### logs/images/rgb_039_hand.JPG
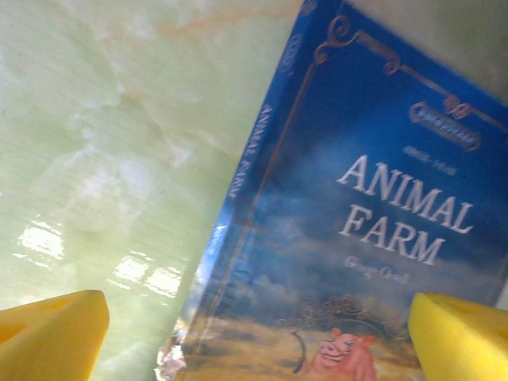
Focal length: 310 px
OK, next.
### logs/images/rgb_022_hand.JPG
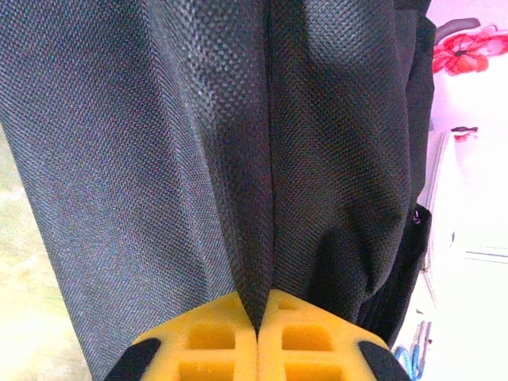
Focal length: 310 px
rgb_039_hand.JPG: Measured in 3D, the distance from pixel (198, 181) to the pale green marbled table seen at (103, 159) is 34 millimetres.
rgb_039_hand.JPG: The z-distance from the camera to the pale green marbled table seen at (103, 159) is 108 millimetres.
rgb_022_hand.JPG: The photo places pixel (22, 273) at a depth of 142 millimetres.
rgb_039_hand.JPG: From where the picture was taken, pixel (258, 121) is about 108 millimetres away.
